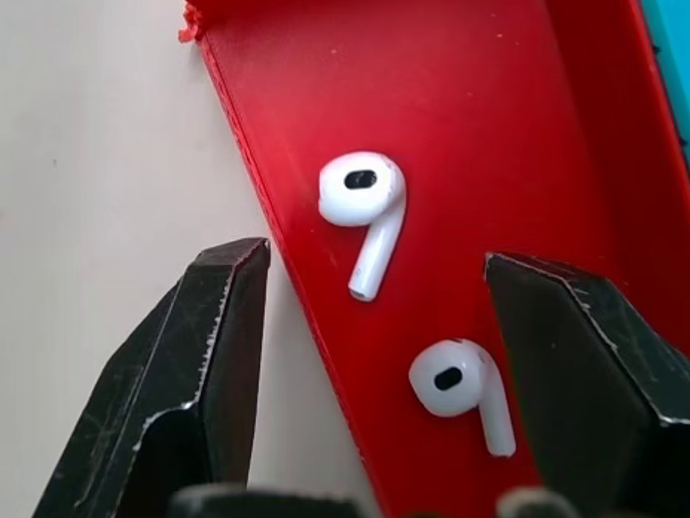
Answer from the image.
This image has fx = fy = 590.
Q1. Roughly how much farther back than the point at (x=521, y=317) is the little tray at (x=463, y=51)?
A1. ~33 mm.

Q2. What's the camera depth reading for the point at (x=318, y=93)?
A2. ~127 mm.

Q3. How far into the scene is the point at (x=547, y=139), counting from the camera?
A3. ~126 mm.

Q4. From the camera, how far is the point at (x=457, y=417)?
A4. ~127 mm.

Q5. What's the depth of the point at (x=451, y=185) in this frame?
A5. ~127 mm.

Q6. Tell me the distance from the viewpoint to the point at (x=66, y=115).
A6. ~134 mm.

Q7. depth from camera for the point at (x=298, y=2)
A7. ~124 mm.

